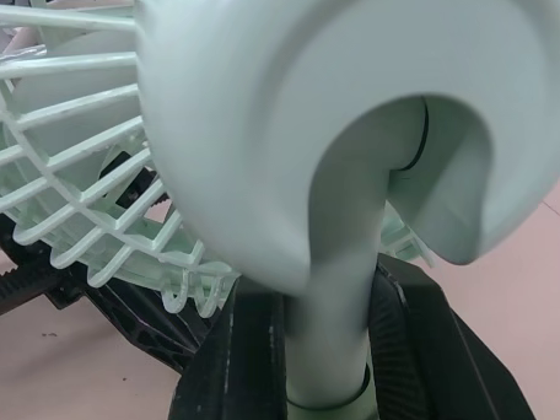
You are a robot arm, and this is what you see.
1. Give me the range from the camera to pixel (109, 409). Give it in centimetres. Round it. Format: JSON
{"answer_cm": 20}
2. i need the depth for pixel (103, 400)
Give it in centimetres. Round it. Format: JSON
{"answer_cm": 20}
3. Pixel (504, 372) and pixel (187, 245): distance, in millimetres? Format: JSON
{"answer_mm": 54}
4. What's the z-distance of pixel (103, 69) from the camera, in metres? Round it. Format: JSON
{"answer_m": 0.07}
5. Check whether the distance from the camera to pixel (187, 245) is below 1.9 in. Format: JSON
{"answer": false}
